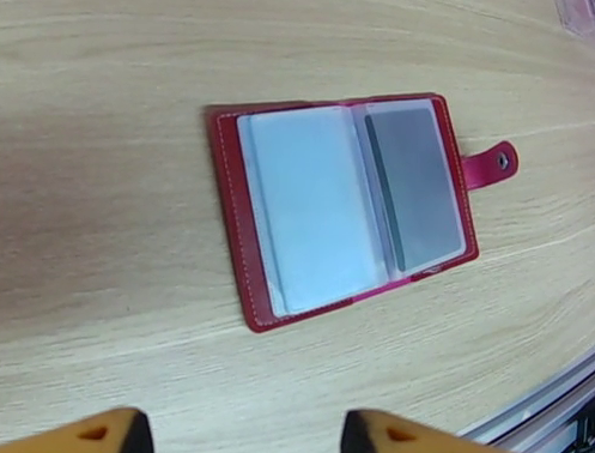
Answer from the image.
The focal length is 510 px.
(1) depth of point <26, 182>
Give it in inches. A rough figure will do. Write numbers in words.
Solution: seven inches
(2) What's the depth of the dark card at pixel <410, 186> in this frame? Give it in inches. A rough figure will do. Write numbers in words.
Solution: eleven inches
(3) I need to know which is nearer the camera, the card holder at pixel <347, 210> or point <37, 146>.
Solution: point <37, 146>
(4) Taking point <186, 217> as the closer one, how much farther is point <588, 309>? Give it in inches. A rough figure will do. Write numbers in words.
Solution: six inches
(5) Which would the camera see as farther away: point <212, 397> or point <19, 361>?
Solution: point <212, 397>
